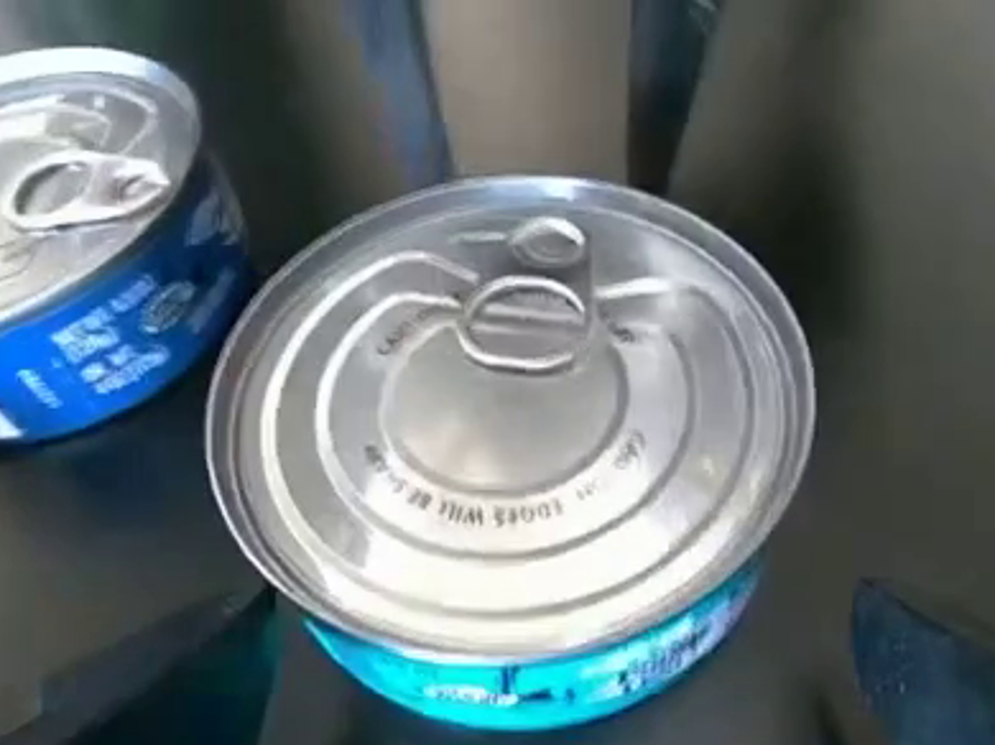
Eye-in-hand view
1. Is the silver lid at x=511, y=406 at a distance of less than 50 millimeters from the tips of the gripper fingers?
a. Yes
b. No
a
